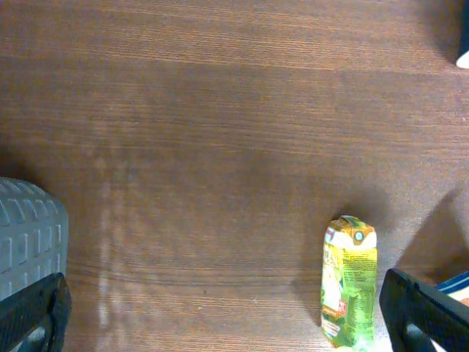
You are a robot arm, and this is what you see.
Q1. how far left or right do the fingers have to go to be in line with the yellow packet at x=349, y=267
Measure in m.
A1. I'd say 0.127 m to the right.

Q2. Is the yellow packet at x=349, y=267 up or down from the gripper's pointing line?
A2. Move the gripper down.

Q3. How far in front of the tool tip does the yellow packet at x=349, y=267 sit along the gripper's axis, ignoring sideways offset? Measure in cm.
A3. 18.6 cm.

